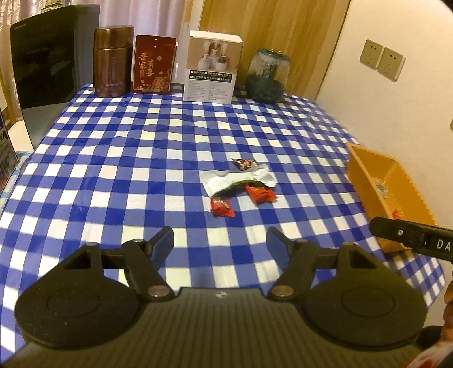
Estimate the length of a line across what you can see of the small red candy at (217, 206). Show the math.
Physical size ~ 3.0 cm
Edge pixels: (210, 206), (231, 208)
Size in the image = sqrt((231 - 210)**2 + (208 - 206)**2) = 21 px
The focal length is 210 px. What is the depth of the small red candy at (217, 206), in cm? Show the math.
Distance = focal length * physical size / size in the image = 210 * 3.0 / 21 = 30.0 cm
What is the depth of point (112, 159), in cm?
33.0
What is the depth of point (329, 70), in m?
0.67
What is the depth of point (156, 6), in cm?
96.3
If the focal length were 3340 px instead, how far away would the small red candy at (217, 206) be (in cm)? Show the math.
Distance = focal length * physical size / size in the image = 3340 * 3.0 / 21 = 477.1 cm
